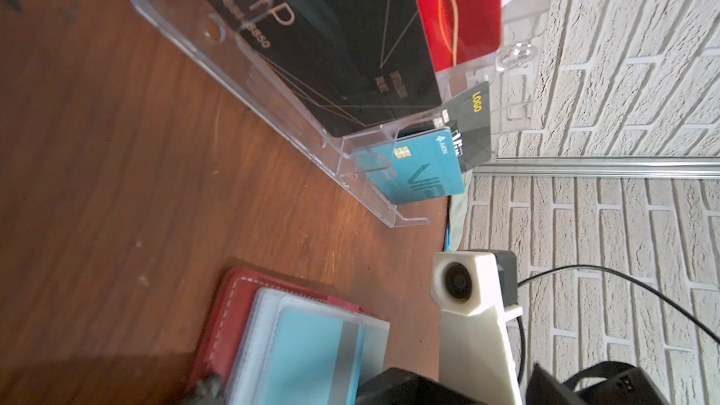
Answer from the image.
Does the red cover at <242, 281> appear somewhere other than left of the photo's centre?
a: no
b: yes
Answer:
a
If one arm comes in from the left edge of the photo and another from the right, which arm is farther from the red cover at <242, 281>, left or right?
a: left
b: right
Answer:
b
